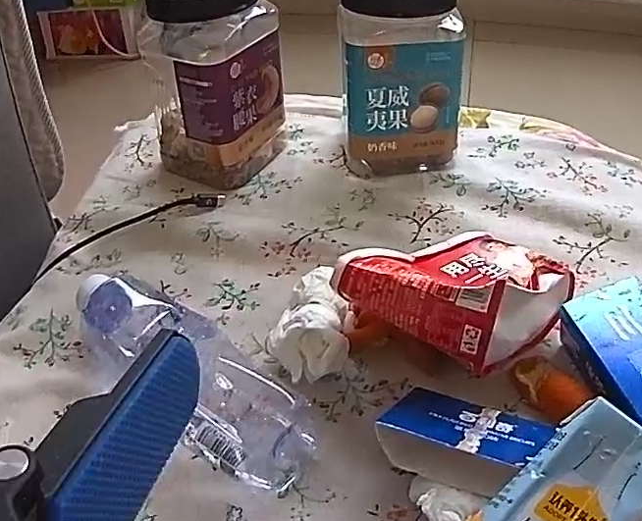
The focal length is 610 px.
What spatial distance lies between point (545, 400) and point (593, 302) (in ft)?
0.204

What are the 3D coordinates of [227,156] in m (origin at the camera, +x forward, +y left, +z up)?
(0.477, 0.076, 0.081)

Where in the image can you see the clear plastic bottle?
(199, 372)

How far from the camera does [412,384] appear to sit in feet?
1.103

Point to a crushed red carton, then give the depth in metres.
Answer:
[454, 292], 0.285 metres

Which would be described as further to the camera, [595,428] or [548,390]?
[548,390]

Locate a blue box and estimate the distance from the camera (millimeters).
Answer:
(626,353), 282 millimeters

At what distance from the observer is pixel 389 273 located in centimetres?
30.0

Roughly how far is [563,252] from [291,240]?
0.640ft

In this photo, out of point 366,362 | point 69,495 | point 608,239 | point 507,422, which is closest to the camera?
point 69,495

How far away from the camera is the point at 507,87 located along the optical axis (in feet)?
4.004

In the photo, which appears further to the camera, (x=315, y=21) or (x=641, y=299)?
(x=315, y=21)

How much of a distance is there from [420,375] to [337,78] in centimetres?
108.5

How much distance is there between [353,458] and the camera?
30.3 centimetres

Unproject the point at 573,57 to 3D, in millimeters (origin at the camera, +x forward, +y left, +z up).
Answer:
(1340, -618, 498)

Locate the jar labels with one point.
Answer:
[401,98]

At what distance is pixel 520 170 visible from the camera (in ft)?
1.596

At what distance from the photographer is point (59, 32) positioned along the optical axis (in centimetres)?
148.7

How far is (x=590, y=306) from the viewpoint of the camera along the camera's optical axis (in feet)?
1.019

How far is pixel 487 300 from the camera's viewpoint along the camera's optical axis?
0.925 feet

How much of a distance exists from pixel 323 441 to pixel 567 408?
128 millimetres
